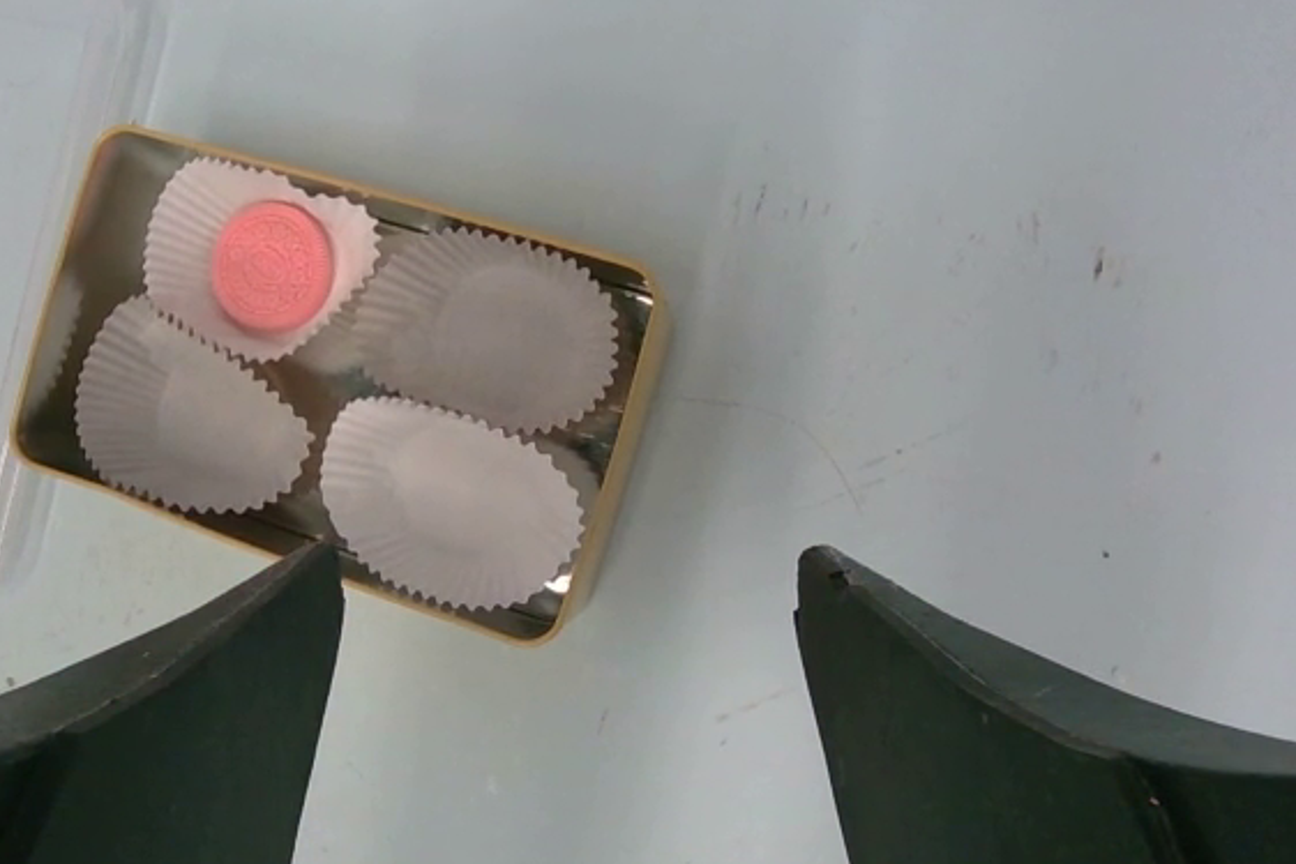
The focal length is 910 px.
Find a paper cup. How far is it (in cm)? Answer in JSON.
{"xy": [448, 503], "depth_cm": 28.7}
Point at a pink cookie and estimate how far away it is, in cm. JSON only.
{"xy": [273, 249], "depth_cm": 30.0}
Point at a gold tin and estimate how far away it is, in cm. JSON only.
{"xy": [134, 157], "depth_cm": 29.3}
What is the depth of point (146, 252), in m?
0.30
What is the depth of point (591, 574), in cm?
28.9
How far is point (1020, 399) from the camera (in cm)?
27.9
